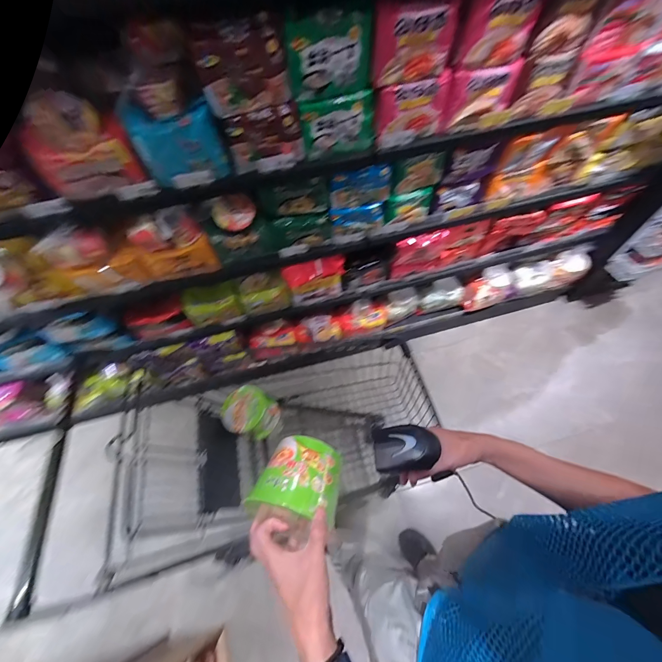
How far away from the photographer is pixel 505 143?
865 mm

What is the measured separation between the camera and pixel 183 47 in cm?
60.3

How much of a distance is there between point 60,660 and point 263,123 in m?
2.03

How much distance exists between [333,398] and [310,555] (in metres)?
0.72

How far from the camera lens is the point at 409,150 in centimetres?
82.9

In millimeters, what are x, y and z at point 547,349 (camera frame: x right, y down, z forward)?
(1116, 95, 1599)

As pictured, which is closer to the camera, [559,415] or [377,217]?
[377,217]

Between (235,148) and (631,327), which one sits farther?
(631,327)

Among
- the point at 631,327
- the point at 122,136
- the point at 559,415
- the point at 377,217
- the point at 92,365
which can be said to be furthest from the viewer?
the point at 631,327

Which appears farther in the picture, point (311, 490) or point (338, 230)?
point (338, 230)

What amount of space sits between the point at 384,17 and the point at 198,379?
4.832 feet

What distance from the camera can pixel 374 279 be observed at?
1.25 meters

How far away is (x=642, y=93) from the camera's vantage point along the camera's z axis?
2.836 feet

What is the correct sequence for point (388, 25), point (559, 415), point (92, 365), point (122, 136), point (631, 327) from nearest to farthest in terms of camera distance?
1. point (388, 25)
2. point (122, 136)
3. point (92, 365)
4. point (559, 415)
5. point (631, 327)

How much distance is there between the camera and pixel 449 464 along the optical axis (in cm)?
47.2

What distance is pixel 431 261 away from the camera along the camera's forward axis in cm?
123.1

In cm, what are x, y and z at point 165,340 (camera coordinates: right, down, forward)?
(-65.9, 3.9, 123.3)

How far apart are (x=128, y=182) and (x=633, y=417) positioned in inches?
78.30

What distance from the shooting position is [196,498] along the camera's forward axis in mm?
739

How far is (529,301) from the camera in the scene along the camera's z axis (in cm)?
165.3

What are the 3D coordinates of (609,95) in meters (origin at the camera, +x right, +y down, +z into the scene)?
(0.768, -0.649, 0.856)

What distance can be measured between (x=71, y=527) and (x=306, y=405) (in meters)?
1.05

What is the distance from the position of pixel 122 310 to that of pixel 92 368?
392mm
